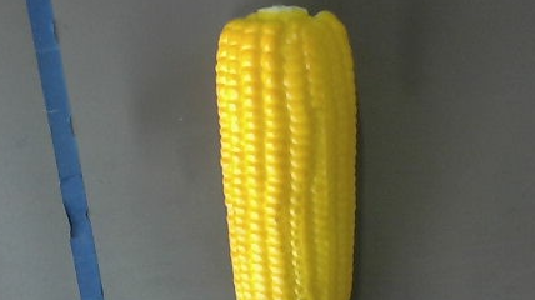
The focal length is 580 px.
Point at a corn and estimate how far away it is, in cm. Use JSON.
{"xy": [285, 59], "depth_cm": 19.6}
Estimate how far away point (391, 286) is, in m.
0.257
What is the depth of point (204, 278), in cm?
25.6
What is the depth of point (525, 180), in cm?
24.8
